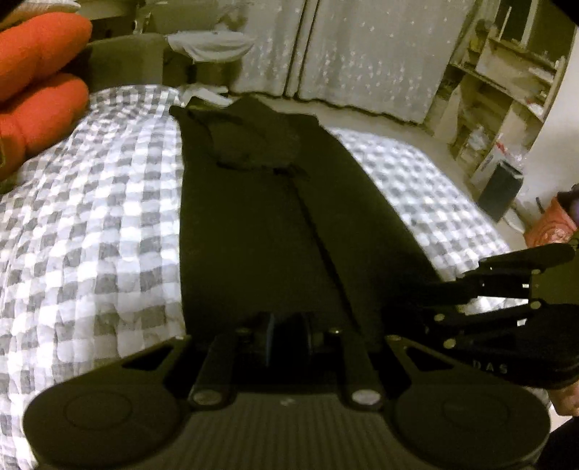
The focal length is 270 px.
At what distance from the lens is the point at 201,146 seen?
0.289 meters

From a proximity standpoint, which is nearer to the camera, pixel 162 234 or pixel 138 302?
pixel 138 302

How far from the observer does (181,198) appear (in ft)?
0.753

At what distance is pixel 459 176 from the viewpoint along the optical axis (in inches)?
59.78

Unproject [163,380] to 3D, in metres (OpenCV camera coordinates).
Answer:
(-0.033, 0.034, 0.062)

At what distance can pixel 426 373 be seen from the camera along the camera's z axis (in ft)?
0.210

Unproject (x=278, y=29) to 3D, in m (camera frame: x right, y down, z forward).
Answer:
(-0.052, -1.446, 1.288)

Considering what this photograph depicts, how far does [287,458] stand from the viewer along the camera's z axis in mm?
42

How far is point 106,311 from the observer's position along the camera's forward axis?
15.1cm

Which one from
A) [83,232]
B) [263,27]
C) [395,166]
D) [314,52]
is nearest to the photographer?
[83,232]

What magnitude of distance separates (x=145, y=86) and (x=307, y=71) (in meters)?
1.461

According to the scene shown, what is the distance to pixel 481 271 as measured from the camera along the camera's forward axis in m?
0.157

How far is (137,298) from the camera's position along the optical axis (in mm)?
165

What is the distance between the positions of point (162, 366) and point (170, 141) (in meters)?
0.307

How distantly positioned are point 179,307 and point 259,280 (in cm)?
5.9

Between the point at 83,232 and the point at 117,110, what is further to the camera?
the point at 117,110

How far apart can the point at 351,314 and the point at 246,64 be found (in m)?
1.831

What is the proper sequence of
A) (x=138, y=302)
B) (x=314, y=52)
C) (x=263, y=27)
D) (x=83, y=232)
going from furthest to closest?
(x=314, y=52), (x=263, y=27), (x=83, y=232), (x=138, y=302)

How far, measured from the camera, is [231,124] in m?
0.322

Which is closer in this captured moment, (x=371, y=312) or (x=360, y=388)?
(x=360, y=388)

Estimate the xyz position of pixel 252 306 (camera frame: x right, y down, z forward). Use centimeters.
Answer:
(-2.2, 3.3, 17.5)

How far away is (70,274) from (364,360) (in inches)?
8.15

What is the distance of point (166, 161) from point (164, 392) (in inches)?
10.80
